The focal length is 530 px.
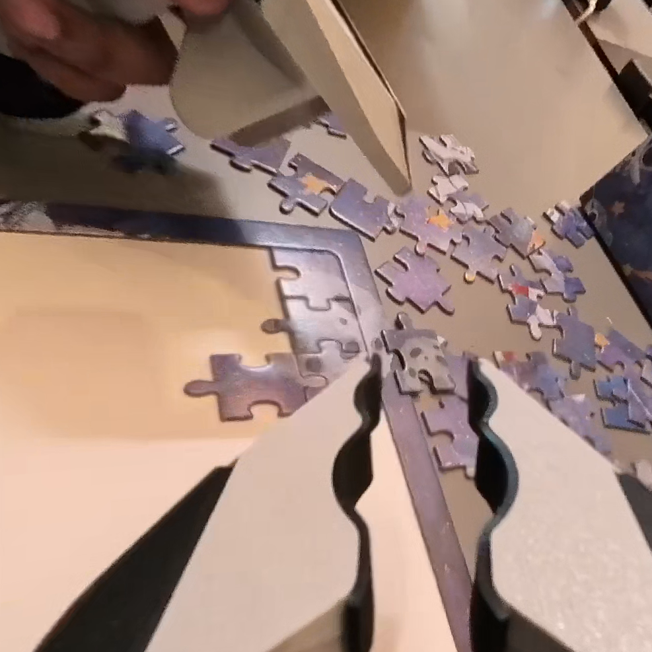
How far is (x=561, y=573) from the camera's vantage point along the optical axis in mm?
65

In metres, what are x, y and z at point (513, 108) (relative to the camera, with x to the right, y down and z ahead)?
(0.143, -0.155, 0.398)

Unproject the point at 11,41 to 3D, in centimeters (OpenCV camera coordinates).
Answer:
(-9.9, -9.1, 22.1)

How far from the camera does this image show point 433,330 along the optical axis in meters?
0.248

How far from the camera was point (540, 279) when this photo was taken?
0.292 meters

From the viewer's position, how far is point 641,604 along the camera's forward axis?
58 millimetres

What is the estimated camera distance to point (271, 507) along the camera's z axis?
0.280ft

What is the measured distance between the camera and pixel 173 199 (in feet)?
0.826

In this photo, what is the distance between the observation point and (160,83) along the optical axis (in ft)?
0.737

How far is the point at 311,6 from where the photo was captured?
0.165m

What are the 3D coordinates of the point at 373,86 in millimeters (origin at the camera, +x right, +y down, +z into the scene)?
(18, -71, 177)

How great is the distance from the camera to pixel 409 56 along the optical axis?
390 millimetres
